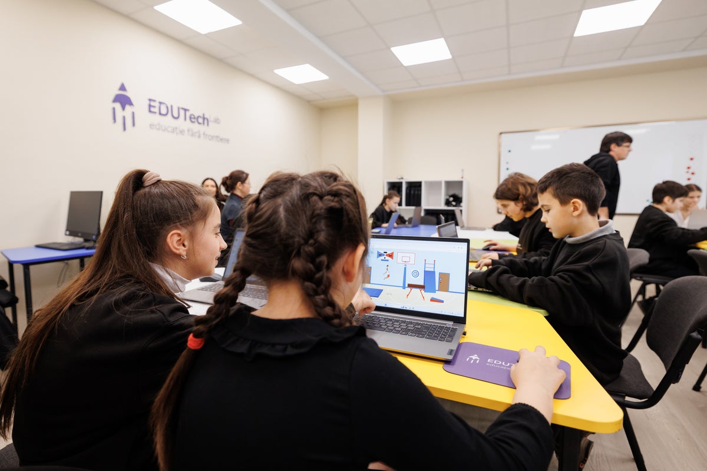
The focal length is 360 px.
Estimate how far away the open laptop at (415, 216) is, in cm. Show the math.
Opposite edges: (416, 206), (413, 227)
Real size ≈ 26.7 cm
Size in pixels = √((416 - 413)² + (227 - 206)²) = 21 px
Depth = focal length × real size / size in pixels = 360 × 26.7 / 21 = 457.7 cm
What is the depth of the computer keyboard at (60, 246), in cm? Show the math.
Opposite edges: (35, 247), (87, 245)
Real size ≈ 40.1 cm
Size in pixels = √((87 - 35)² + (247 - 245)²) = 52 px
Depth = focal length × real size / size in pixels = 360 × 40.1 / 52 = 277.6 cm
